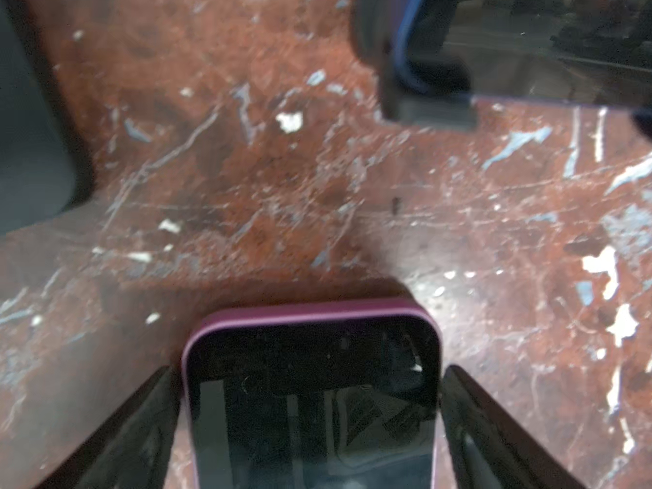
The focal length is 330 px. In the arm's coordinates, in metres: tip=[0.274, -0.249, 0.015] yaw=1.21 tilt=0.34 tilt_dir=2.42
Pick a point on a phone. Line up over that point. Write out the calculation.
Phone: pixel (312, 381)
Where the gripper would land: (309, 383)
Offset right in the picture ~ 0.000 m
Offset up in the picture ~ 0.004 m
Picture right, in the arm's axes = (cos(yaw), sin(yaw)) = (cos(1.21), sin(1.21)) = (0.353, 0.936)
Picture up, in the arm's axes = (-sin(yaw), cos(yaw)) = (-0.936, 0.353)
Move = offset right * picture right + offset up * picture up = 0.000 * (0.353, 0.936) + 0.004 * (-0.936, 0.353) = (-0.004, 0.001) m
Goal = tip + move = (0.274, -0.249) + (-0.004, 0.001) = (0.270, -0.248) m
Distance to move = sqrt((-0.004)**2 + 0.001**2) = 0.004 m
Already lined up (within 0.02 m)? 0.004 < 0.02, so yes
